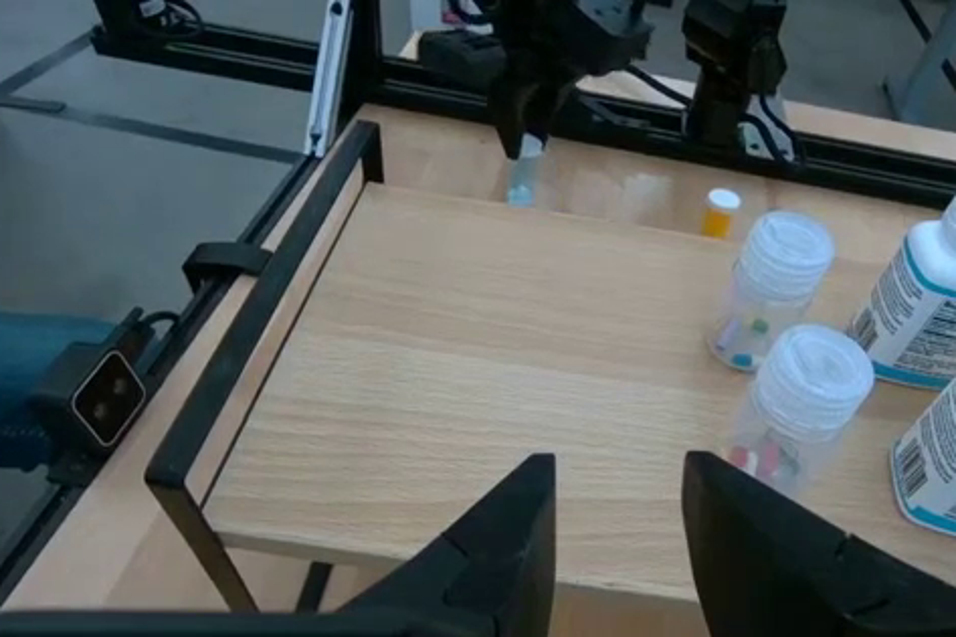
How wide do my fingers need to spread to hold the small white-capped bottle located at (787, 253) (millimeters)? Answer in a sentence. The small white-capped bottle located at (787, 253) is approximately 31 millimeters in width.
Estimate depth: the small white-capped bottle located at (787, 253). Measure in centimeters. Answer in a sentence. From the viewpoint of this photo, the small white-capped bottle located at (787, 253) is 24 centimeters away.
